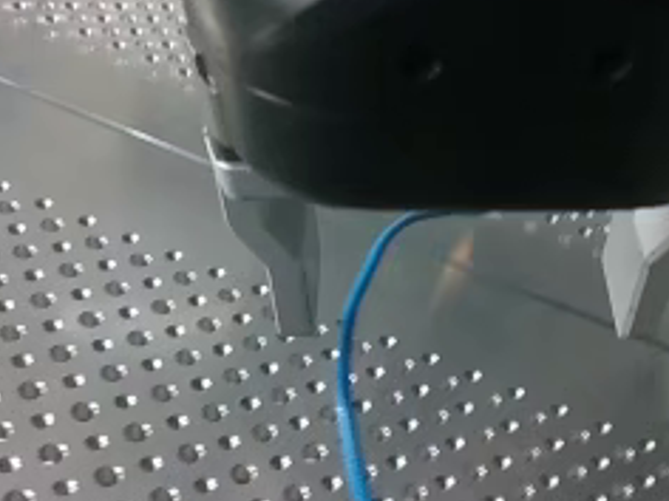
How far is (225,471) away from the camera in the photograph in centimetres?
30.5

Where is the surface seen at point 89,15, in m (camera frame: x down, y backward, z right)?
(-0.135, -0.513, -0.140)

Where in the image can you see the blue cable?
(347, 420)

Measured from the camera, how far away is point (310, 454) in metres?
0.322

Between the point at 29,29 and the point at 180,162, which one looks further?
the point at 29,29

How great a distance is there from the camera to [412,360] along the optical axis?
36.5cm

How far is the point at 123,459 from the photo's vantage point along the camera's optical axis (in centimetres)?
30.0

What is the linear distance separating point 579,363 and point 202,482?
182mm

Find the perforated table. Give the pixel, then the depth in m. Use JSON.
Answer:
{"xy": [4, 335], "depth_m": 0.333}

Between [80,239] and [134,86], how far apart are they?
0.415 feet

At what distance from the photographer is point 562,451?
34.6 cm

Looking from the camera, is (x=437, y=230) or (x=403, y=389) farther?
(x=437, y=230)

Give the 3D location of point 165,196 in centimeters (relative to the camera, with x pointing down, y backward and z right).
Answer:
(-2.5, -40.9, -7.8)

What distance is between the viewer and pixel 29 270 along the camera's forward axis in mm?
356

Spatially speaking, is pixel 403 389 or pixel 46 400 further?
pixel 403 389

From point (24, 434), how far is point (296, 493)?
0.094m

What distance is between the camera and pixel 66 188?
0.398 m

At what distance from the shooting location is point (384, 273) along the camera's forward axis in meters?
0.404

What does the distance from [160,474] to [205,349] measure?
0.197 feet
